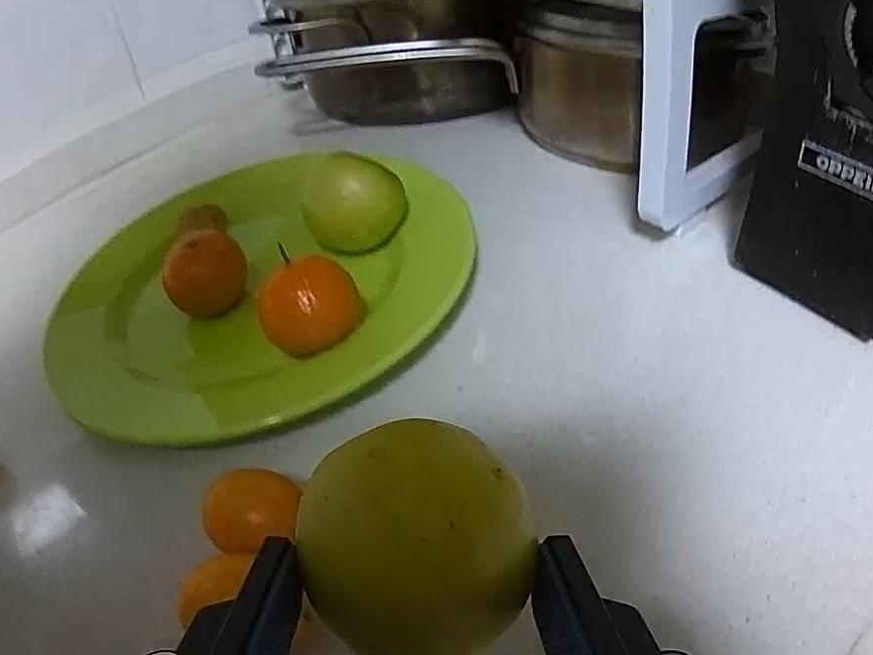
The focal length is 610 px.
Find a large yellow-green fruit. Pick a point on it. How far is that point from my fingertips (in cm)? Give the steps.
Where the fingertips would meet: at (421, 553), depth ≈ 12.9 cm
Large yellow-green fruit: at (414, 544), depth ≈ 10.3 cm
Forward = object depth − fingertip depth = 10.3 − 12.9 = -2.6 cm
Right of the fingertips ≈ -0.2 cm
Down from the fingertips ≈ -0.9 cm
Distance = √(forward² + right² + down²) = √((-2.6)² + (-0.2)² + (-0.9)²) = 2.8 cm
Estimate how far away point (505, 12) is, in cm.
35.4
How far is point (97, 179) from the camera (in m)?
0.458
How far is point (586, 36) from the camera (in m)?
0.277
